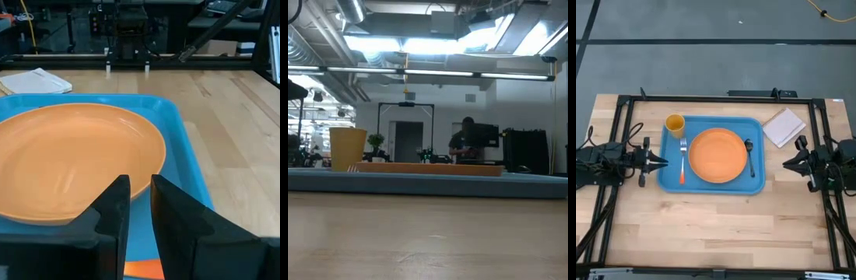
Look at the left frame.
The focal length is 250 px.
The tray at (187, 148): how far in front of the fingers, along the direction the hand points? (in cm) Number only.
21.9

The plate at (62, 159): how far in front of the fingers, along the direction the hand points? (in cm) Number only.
23.1

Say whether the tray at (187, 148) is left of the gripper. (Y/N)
N

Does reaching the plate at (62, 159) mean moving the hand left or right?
left

